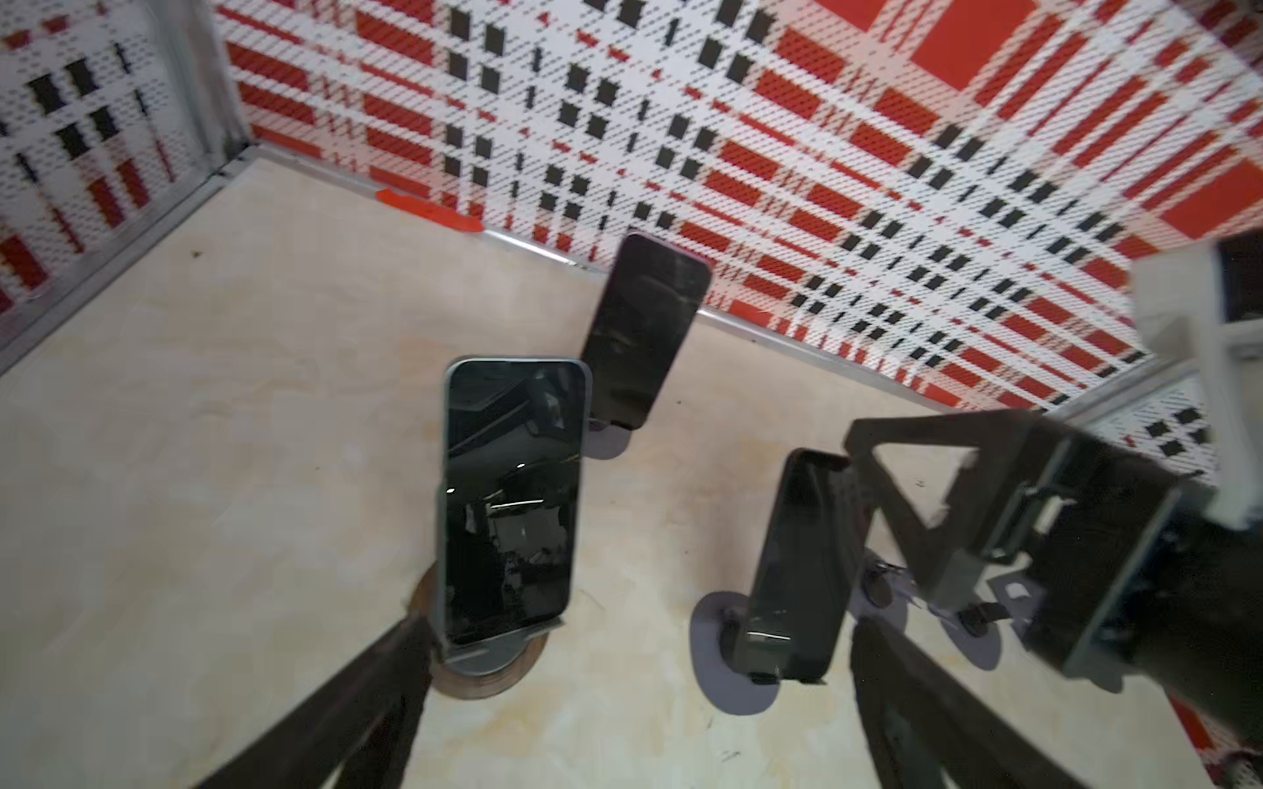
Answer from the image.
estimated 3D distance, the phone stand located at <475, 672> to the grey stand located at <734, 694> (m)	0.19
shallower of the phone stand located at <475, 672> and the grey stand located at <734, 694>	phone stand
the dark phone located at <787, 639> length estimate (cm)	15
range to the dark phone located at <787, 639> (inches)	12
